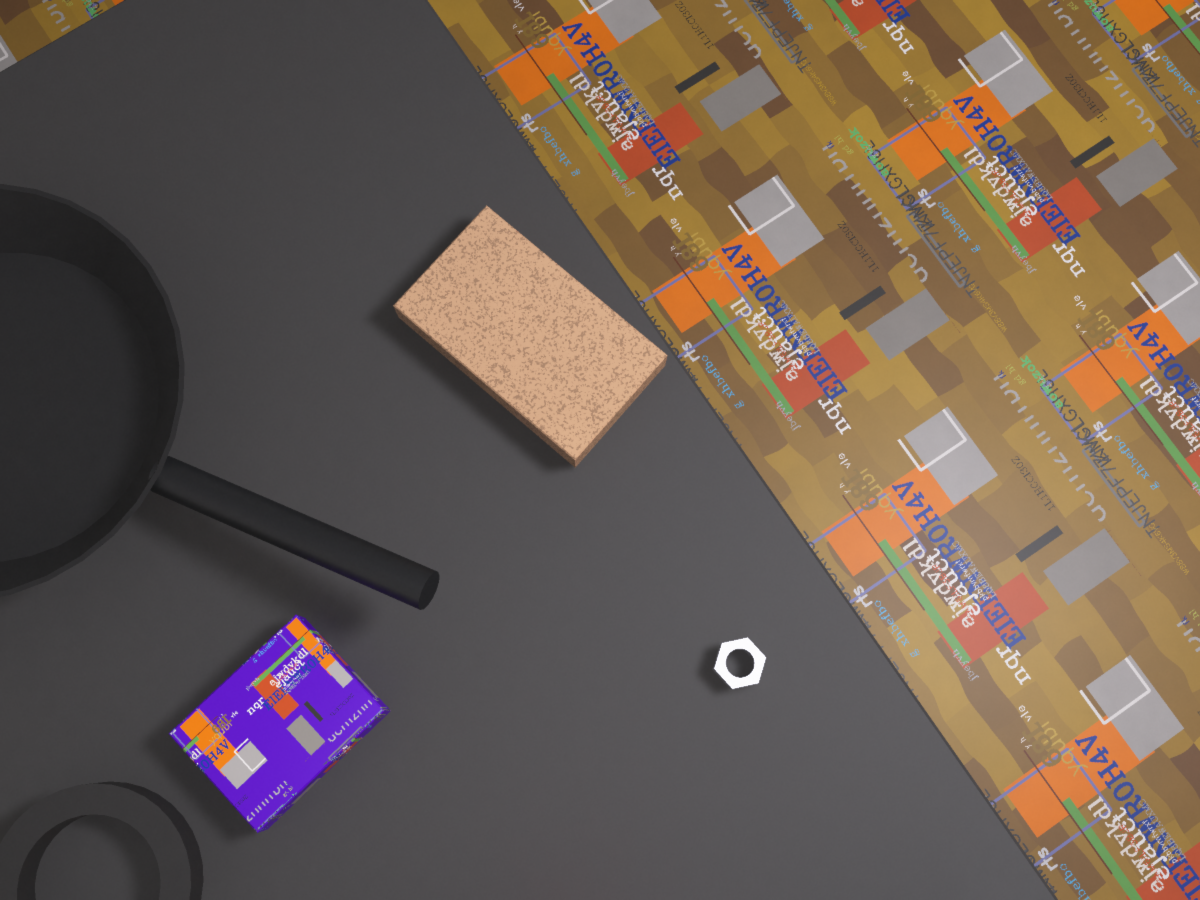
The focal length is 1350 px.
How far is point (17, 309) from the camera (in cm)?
80.3
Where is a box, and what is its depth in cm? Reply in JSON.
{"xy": [279, 723], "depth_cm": 73.6}
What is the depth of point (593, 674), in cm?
76.8
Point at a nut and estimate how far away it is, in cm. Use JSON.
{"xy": [753, 655], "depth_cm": 75.8}
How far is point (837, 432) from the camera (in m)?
1.44
